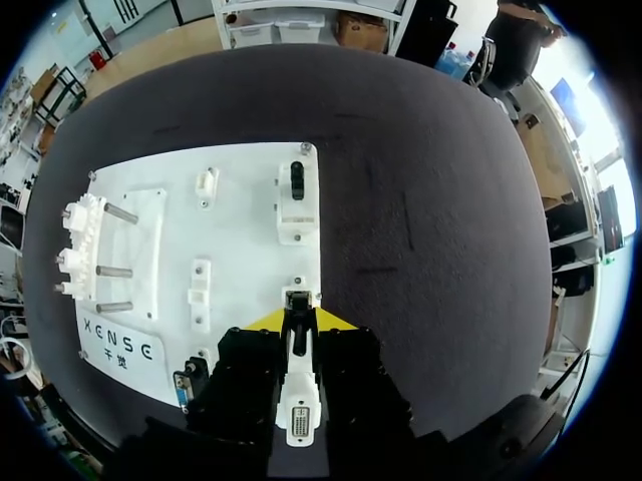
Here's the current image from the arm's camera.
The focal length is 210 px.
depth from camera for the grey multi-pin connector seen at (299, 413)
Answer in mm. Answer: 84 mm
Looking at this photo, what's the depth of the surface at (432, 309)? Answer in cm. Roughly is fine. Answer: 16 cm
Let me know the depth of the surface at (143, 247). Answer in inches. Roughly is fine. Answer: 6 in
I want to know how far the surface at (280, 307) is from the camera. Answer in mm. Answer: 150 mm
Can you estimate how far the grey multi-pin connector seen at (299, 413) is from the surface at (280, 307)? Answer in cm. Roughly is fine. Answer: 8 cm
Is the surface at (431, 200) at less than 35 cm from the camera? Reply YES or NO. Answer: YES
